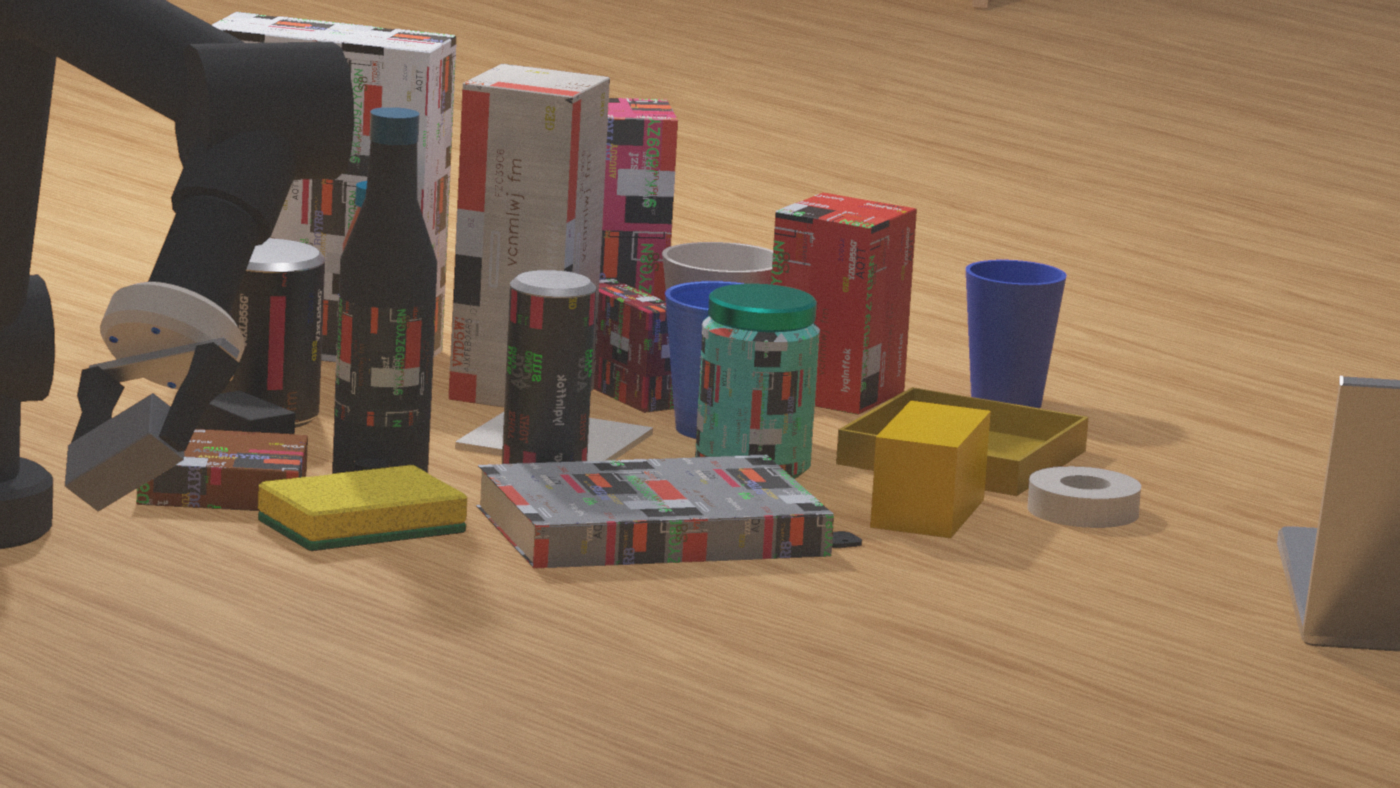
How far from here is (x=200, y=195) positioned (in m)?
2.78

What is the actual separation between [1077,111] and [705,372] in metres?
1.22

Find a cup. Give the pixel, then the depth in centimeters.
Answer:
(1012,328), 344.4 centimeters

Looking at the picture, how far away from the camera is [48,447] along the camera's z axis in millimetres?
3258

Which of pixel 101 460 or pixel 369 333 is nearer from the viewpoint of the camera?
pixel 101 460

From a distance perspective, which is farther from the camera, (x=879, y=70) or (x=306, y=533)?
(x=879, y=70)

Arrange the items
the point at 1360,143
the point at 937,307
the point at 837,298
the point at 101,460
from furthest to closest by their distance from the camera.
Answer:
1. the point at 1360,143
2. the point at 937,307
3. the point at 837,298
4. the point at 101,460

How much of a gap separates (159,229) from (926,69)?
0.95 metres

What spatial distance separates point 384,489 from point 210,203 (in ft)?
1.29

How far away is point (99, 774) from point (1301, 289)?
1.41m

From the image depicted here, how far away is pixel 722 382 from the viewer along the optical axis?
10.673 feet

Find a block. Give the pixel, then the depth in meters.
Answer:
(930, 469), 3.170 meters

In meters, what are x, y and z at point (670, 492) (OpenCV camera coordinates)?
(-0.018, 0.060, 3.145)

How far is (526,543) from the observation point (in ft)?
10.13

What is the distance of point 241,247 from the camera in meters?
2.77

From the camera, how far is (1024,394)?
3.46m

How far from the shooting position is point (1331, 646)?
3.01 meters

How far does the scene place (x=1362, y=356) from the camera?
12.023ft

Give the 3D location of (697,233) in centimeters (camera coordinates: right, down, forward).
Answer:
(-0.2, -12.1, 391.0)
